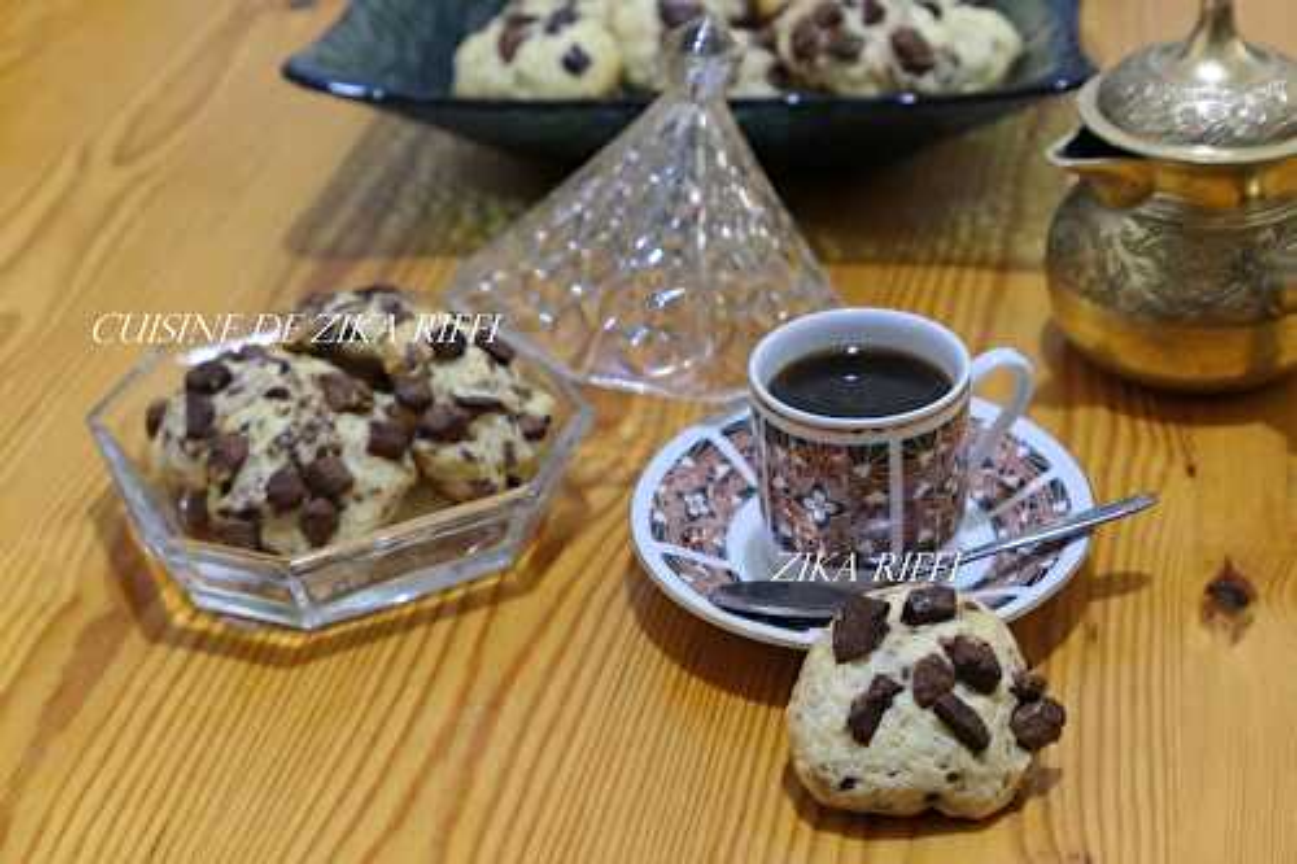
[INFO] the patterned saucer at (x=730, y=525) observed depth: 66 centimeters
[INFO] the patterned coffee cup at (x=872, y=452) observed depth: 61 centimeters
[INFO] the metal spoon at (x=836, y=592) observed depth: 62 centimeters
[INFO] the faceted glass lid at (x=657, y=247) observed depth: 77 centimeters
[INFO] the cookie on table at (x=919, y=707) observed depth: 56 centimeters
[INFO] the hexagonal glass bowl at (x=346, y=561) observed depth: 64 centimeters
